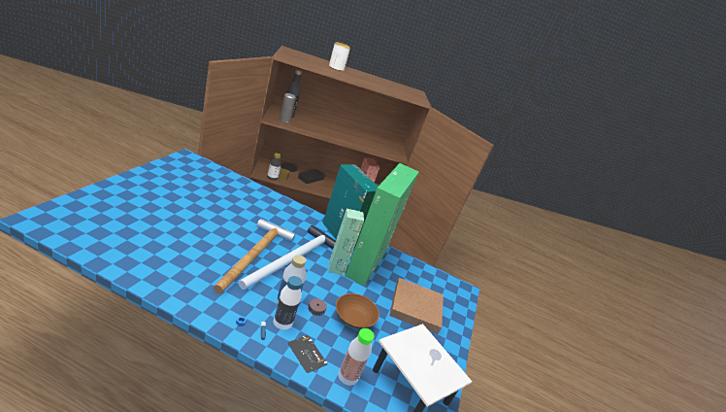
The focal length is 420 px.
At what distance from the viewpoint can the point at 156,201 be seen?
119.7 centimetres

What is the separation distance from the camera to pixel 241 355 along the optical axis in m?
0.87

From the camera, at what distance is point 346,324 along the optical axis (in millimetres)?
989

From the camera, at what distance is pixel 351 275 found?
1.16 meters

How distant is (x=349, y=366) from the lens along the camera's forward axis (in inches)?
33.53

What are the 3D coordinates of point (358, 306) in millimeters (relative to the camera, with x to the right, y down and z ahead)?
(-12, 254, 1071)

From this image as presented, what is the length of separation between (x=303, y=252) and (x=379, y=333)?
0.31 m

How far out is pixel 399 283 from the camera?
1.17 m

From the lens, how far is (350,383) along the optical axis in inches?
34.38

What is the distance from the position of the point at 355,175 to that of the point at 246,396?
87.1 centimetres

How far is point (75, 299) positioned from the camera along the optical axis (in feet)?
5.21

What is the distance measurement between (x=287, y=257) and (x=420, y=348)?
1.394ft

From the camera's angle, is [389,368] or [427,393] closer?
[427,393]

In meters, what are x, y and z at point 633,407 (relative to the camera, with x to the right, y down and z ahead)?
(1.287, 0.960, 1.987)

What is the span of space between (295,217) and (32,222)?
0.65 meters

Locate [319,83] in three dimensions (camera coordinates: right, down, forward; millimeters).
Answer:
(-220, -621, 2157)

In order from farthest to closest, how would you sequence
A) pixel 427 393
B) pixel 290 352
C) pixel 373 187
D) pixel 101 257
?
pixel 373 187
pixel 101 257
pixel 290 352
pixel 427 393

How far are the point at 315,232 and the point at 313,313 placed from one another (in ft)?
1.01

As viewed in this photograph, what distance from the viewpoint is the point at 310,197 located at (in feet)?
8.18

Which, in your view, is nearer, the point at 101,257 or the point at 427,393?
the point at 427,393

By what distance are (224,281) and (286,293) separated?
17.6 centimetres

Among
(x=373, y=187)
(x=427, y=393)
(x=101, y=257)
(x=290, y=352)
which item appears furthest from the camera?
(x=373, y=187)
